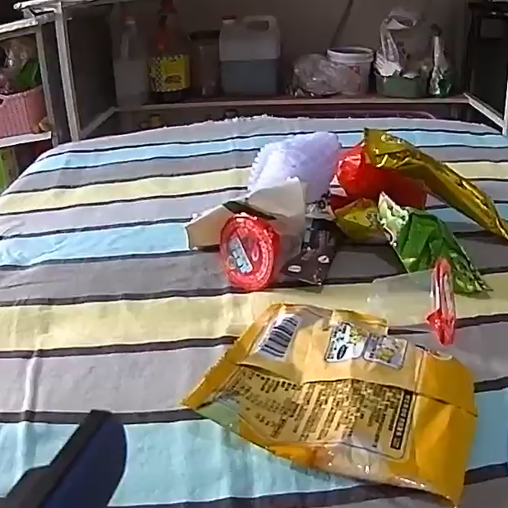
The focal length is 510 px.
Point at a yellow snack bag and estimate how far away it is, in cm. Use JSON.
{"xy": [314, 385], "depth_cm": 23.0}
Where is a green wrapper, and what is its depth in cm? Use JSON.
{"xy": [419, 237], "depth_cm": 29.5}
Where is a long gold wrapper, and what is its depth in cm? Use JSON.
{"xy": [387, 151], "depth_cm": 32.8}
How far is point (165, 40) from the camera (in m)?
1.20
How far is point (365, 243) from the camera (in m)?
0.36
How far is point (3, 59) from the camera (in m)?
1.02
